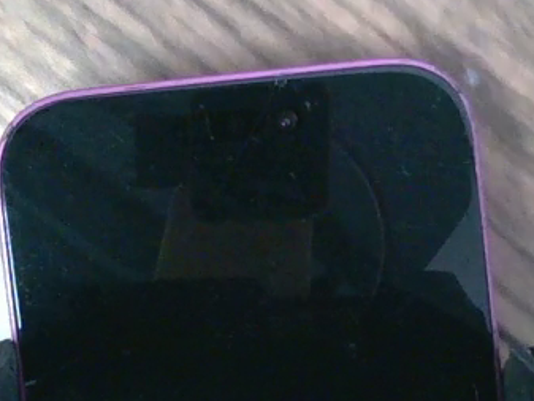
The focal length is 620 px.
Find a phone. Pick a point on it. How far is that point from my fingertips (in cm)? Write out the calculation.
Where the fingertips would meet: pixel (266, 383), depth ≈ 9.5 cm
Phone: pixel (247, 270), depth ≈ 9.2 cm
Ahead = object depth - fingertip depth = 9.2 - 9.5 = -0.3 cm
Right of the fingertips ≈ -0.3 cm
Down from the fingertips ≈ -1.8 cm
Distance = √(ahead² + right² + down²) = √((-0.3)² + (-0.3)² + (-1.8)²) = 1.8 cm
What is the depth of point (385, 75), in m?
0.092
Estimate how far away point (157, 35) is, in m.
0.106
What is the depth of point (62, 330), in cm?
9.2
